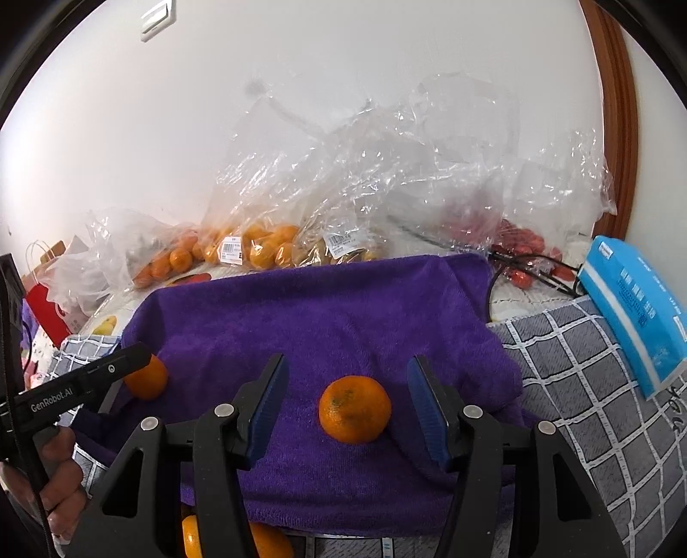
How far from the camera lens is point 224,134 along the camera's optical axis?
32.8cm

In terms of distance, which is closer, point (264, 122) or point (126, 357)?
point (126, 357)

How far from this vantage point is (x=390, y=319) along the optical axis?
221 mm

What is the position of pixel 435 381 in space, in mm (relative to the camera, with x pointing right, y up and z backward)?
(31, -32, -89)

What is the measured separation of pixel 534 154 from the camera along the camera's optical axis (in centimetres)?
29.7

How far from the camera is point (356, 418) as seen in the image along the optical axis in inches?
5.08

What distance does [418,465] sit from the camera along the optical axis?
0.122 metres

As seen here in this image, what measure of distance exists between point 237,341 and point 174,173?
1.195 feet

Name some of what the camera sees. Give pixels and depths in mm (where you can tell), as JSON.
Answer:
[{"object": "grey checked cloth", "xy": [580, 386]}, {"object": "blue tissue pack", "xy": [636, 309]}, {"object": "stemmed mandarin", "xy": [147, 380], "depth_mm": 163}]

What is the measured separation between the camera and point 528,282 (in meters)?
0.231

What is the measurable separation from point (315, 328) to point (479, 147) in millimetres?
207

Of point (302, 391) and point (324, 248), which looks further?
point (324, 248)

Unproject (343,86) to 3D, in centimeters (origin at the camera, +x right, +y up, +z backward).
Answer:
(-0.8, 28.4, -28.4)

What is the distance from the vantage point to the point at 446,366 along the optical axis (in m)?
0.173

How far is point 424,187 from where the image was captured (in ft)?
0.745

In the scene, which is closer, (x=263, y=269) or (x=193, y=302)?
(x=193, y=302)

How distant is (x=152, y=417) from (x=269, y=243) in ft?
0.918

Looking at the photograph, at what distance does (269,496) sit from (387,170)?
28.5cm
